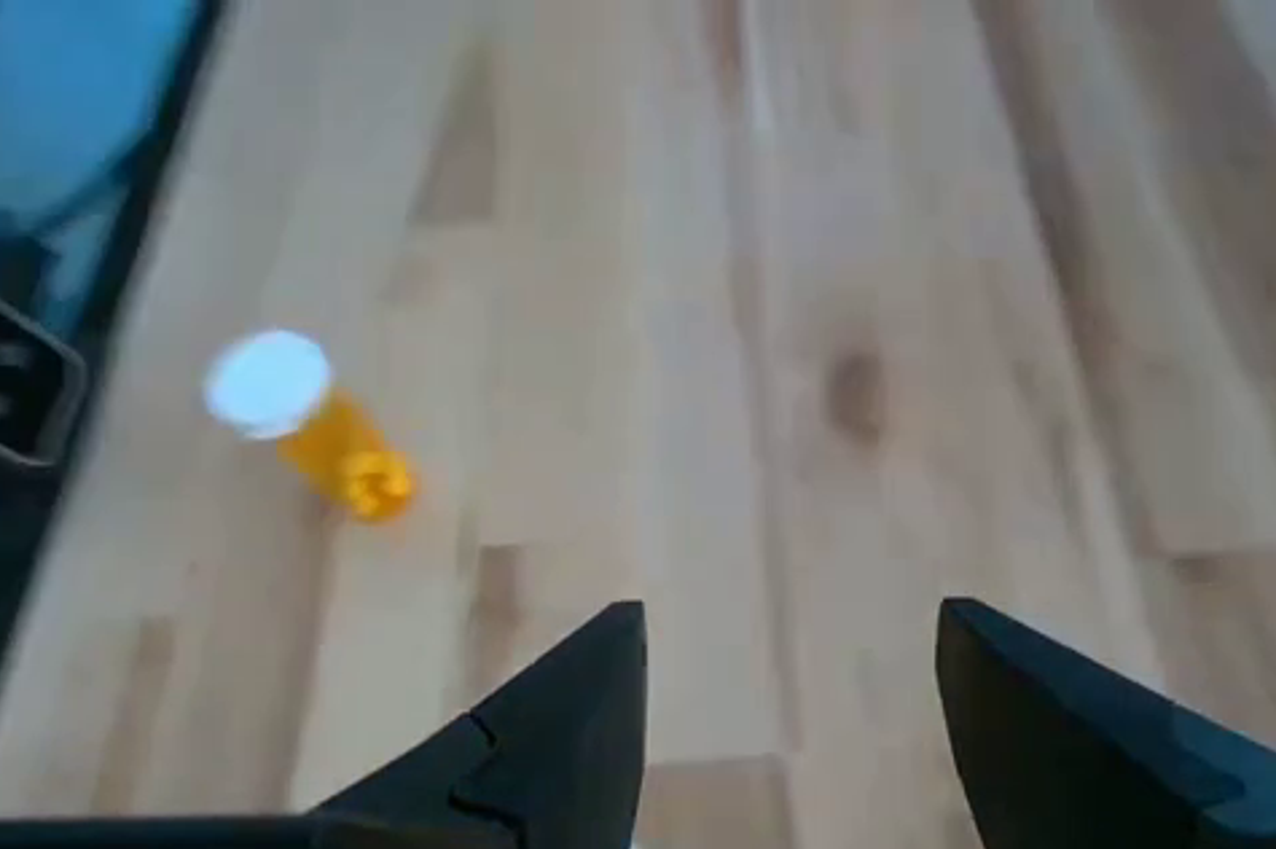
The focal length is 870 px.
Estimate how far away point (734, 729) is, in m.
0.217
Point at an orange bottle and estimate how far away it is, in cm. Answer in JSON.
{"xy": [272, 393], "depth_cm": 20.5}
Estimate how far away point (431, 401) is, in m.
0.274
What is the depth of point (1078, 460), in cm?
23.9
